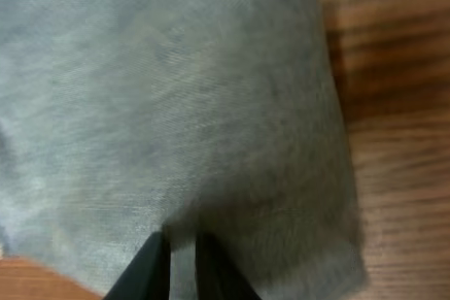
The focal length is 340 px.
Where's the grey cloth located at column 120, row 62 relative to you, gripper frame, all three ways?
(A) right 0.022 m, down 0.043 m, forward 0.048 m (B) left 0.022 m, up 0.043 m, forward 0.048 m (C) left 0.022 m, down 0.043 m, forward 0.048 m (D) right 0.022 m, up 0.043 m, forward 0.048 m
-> (B)
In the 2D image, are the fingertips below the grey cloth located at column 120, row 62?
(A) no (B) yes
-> (B)
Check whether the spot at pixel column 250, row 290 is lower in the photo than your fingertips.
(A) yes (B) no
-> (A)
